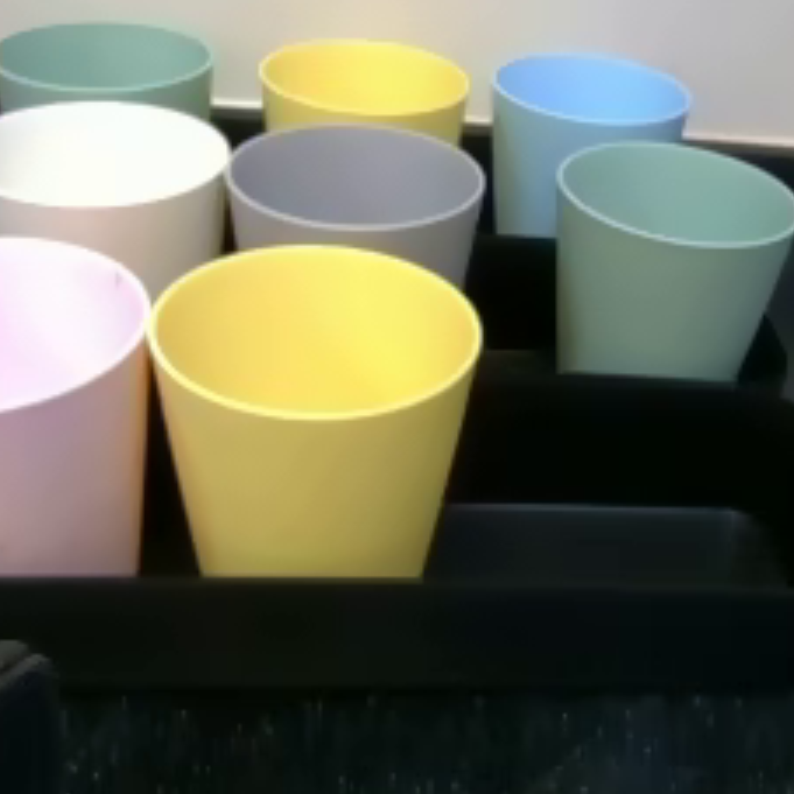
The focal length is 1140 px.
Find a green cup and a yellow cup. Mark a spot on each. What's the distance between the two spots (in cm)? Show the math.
Green cup: pixel (722, 211), depth ~ 36.9 cm
Yellow cup: pixel (320, 337), depth ~ 29.0 cm
Gap across the image ~ 12.4 cm
Depth gap = 36.9 - 29.0 = 7.9 cm
Total distance = sqrt(gap across the image**2 + depth gap**2) = sqrt(12.4**2 + 7.9**2) = 14.7 cm
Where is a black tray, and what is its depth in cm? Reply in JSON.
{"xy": [659, 550], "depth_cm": 33.3}
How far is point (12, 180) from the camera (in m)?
0.34
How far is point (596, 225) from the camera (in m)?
0.32
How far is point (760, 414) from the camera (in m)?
0.33
